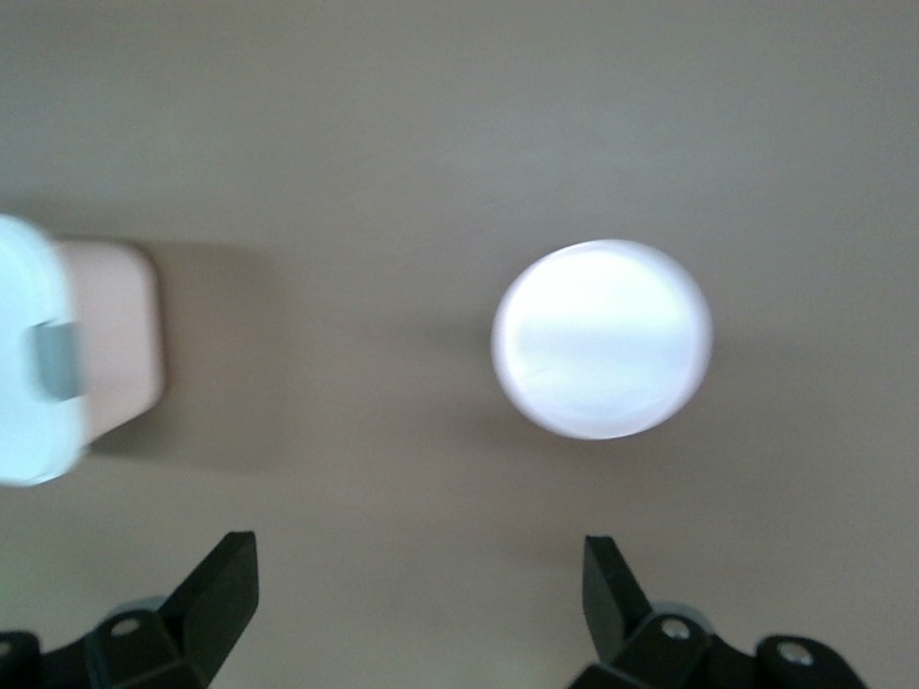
<question>30 cm wide hole, the plate pass or not</question>
<answer>yes</answer>
<question>How far does the box lie from the point of view of this shot? Answer in a sentence.</question>
<answer>That's 47.3 cm.</answer>
